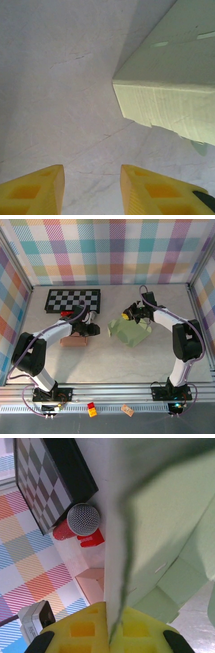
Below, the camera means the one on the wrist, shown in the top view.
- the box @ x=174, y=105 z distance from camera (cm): 12.3
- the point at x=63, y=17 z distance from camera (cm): 13.7
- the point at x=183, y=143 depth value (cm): 24.9
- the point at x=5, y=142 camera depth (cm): 12.3
